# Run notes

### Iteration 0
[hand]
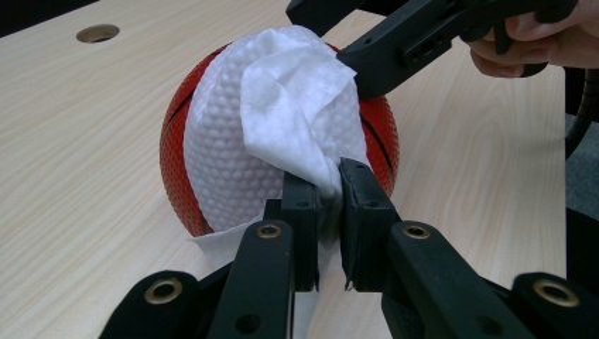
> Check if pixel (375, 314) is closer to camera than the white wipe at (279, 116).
No
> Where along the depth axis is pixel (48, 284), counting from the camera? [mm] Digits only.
183

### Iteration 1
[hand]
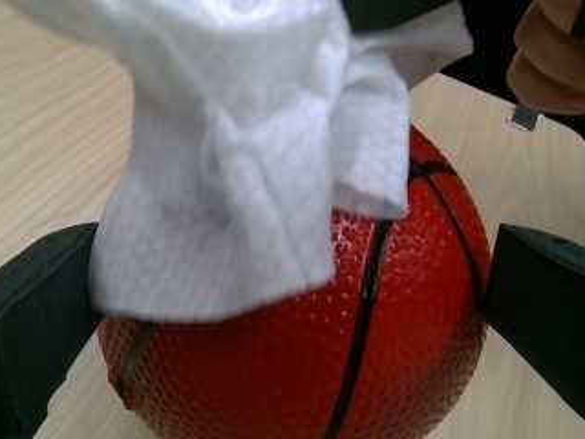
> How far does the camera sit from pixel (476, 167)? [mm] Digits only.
319
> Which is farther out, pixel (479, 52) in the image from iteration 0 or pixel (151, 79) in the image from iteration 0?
pixel (151, 79) in the image from iteration 0
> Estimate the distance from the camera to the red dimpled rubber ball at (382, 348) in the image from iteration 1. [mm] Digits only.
77
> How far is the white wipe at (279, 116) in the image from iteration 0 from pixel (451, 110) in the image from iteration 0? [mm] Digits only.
275
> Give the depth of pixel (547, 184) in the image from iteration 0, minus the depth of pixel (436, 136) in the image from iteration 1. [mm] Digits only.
-89
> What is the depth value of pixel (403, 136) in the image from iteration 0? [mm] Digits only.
278
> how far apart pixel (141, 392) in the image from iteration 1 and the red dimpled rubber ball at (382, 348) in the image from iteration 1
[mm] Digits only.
53
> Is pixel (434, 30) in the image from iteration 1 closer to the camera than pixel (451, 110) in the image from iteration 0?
Yes
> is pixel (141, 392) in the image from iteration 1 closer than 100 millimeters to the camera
Yes
